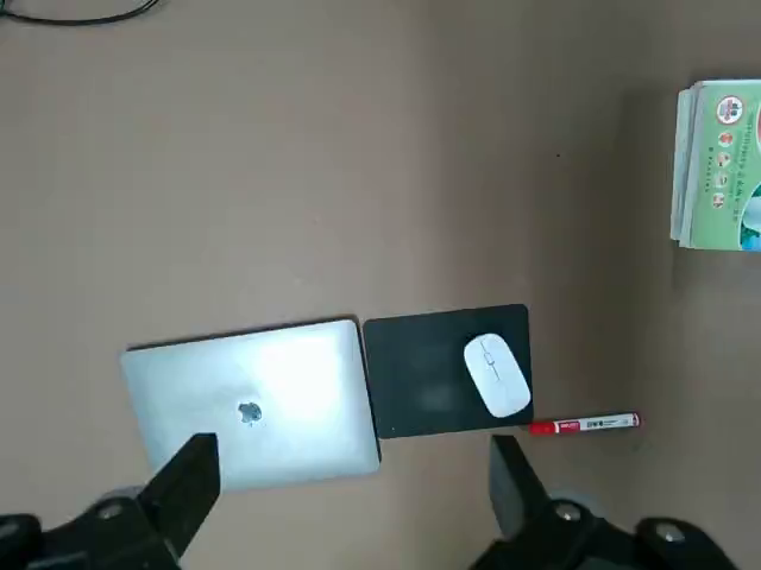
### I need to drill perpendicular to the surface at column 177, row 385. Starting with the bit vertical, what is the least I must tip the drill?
1 degree

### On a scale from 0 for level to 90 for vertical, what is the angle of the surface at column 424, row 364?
1 degree

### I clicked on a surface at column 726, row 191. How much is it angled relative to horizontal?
5 degrees

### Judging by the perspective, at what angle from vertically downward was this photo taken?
9 degrees

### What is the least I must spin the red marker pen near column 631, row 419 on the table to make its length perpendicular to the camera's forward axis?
6 degrees

